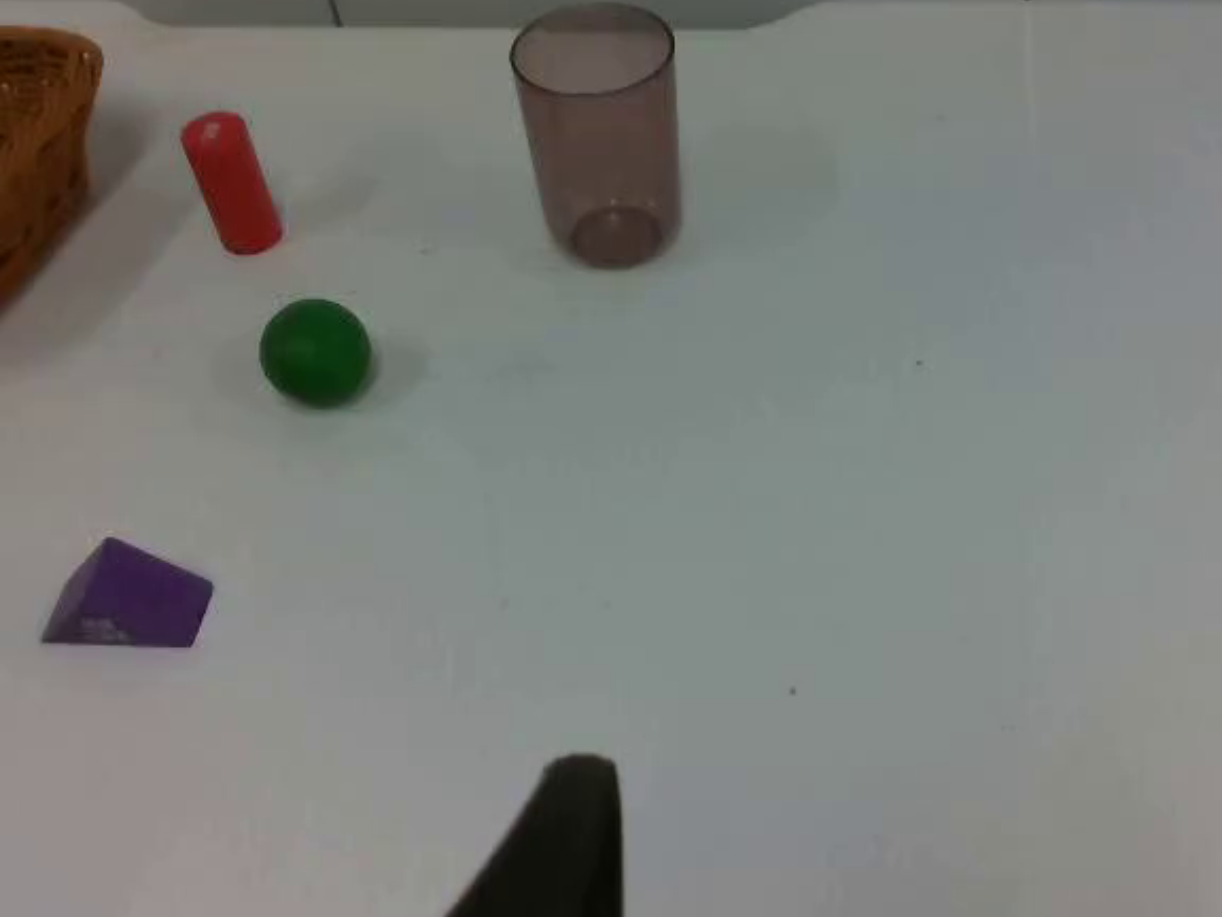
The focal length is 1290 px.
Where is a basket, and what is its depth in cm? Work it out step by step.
Pixel: (49, 66)
Edges: (50, 30), (50, 247)
Size in the image = 247 - 30 = 217 px
Real size ≈ 10.7 cm
Depth = focal length * real size / size in the image = 1290 * 10.7 / 217 = 63.6 cm
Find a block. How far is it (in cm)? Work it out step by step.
Pixel: (124, 597)
Edges: (65, 583), (191, 640)
Size in the image = sqrt((191 - 65)^2 + (640 - 583)^2) = 138 px
Real size ≈ 5.4 cm
Depth = focal length * real size / size in the image = 1290 * 5.4 / 138 = 50.5 cm
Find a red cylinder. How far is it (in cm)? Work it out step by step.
Pixel: (219, 151)
Edges: (207, 116), (256, 251)
Size in the image = sqrt((256 - 207)^2 + (251 - 116)^2) = 144 px
Real size ≈ 6.7 cm
Depth = focal length * real size / size in the image = 1290 * 6.7 / 144 = 60.0 cm
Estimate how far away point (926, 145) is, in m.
0.65
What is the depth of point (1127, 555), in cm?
47.5
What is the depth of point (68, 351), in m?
0.59
